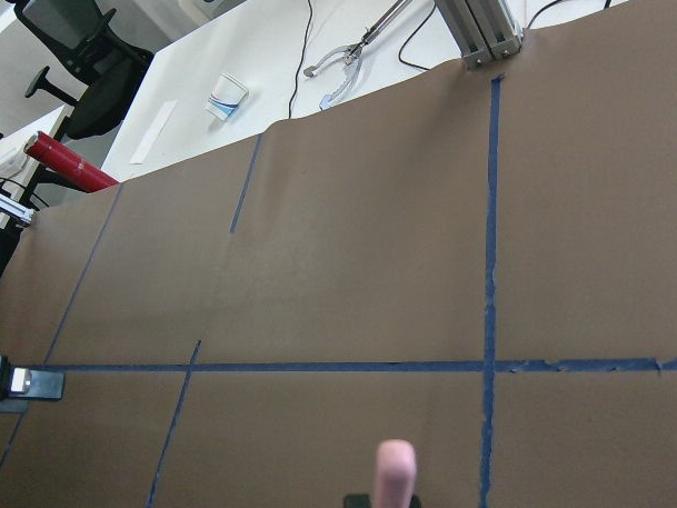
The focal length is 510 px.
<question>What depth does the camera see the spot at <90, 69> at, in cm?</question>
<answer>Its depth is about 304.4 centimeters.</answer>
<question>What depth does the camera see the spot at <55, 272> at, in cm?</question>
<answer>Its depth is about 106.8 centimeters.</answer>
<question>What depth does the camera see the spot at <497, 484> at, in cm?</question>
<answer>Its depth is about 40.3 centimeters.</answer>
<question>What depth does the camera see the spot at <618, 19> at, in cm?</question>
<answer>Its depth is about 54.4 centimeters.</answer>
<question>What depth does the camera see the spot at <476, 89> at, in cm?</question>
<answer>Its depth is about 61.7 centimeters.</answer>
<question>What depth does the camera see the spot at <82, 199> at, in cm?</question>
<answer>Its depth is about 117.2 centimeters.</answer>
